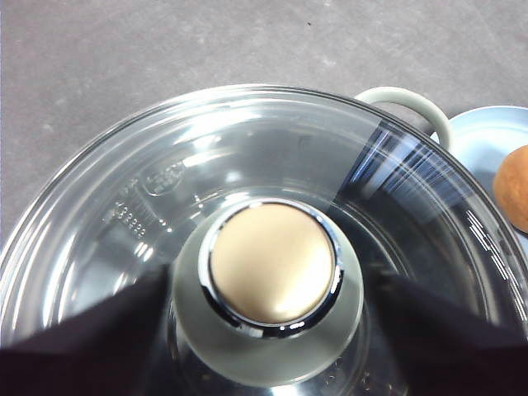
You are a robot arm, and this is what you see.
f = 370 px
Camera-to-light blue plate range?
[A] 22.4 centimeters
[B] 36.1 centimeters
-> B
